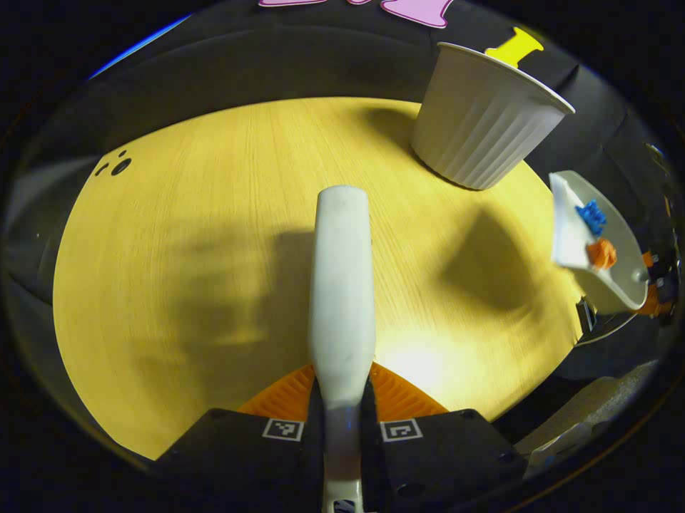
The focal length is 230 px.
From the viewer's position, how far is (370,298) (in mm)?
113

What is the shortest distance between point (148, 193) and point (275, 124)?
7.72 inches

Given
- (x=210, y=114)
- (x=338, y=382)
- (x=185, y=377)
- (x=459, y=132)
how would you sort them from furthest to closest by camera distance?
(x=210, y=114) → (x=459, y=132) → (x=185, y=377) → (x=338, y=382)

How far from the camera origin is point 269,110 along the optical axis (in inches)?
10.91

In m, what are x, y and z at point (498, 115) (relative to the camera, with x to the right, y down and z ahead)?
(0.159, -0.165, 0.147)

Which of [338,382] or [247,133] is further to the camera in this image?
[247,133]

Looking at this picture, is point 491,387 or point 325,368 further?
point 491,387

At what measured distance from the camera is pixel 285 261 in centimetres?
18.4

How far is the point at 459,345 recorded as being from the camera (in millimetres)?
173

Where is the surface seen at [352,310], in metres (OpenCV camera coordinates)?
(0.005, 0.029, 0.106)

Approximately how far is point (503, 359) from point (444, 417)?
0.174 m

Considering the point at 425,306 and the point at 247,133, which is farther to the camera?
the point at 247,133

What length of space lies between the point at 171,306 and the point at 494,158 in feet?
1.223

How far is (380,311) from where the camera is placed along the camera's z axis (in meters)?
0.179

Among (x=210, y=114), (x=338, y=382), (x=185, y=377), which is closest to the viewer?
(x=338, y=382)

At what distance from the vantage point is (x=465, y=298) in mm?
193

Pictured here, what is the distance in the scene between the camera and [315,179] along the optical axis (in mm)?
222

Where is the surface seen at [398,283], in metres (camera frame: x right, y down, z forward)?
(0.048, 0.026, 0.190)

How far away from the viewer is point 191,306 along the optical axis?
0.510 ft

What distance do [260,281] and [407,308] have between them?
4.91 inches

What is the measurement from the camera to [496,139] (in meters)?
0.176

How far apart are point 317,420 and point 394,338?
0.360 ft

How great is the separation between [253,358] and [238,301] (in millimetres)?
53
